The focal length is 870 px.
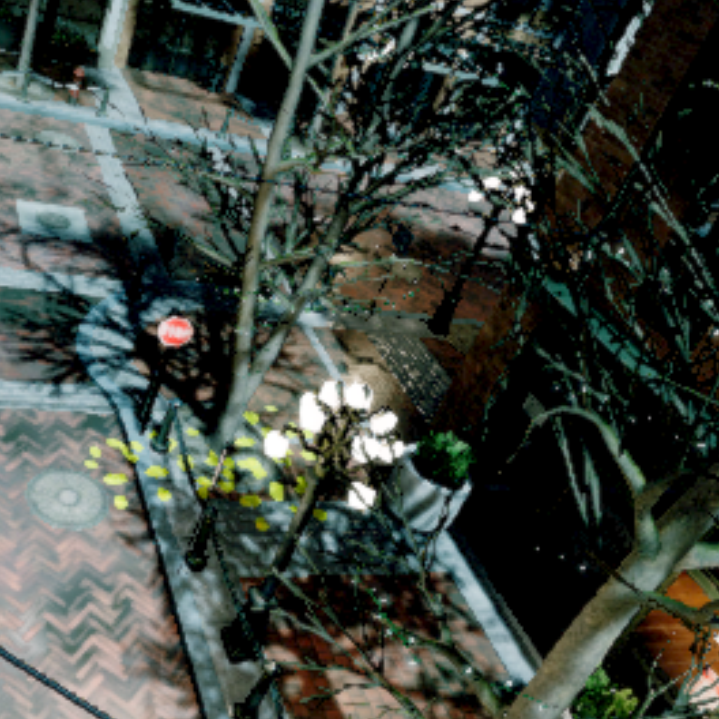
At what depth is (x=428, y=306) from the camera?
63.5 ft

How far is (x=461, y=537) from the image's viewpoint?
12.9 metres

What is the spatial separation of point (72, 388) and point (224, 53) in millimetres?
16954

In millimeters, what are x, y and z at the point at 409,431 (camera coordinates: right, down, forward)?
(715, 1131, 14784)

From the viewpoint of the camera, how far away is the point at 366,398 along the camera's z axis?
797 centimetres

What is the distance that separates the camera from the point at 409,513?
40.8 feet

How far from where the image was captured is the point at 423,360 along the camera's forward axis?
16917 mm

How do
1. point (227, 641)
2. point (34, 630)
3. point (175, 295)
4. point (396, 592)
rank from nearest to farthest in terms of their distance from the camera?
point (34, 630)
point (227, 641)
point (396, 592)
point (175, 295)

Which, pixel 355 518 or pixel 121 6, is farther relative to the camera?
pixel 121 6

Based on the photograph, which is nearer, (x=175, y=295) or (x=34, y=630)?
(x=34, y=630)

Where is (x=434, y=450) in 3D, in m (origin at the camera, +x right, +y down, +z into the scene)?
(0.92, 1.19, 12.28)

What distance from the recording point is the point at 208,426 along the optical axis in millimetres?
12706

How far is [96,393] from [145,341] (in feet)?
5.82

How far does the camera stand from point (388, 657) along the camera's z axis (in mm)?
10657

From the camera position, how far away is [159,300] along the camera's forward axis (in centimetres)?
1520

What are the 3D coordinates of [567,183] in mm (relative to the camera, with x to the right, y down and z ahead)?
(2503, -2234, 11295)

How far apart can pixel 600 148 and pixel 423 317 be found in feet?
26.0

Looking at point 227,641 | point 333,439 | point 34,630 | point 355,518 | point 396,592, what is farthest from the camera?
point 355,518

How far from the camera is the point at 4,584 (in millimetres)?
9286

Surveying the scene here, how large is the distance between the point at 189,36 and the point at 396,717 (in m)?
21.6

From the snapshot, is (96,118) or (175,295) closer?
(175,295)

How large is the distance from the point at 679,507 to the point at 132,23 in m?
23.0

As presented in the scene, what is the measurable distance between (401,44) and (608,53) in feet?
19.4
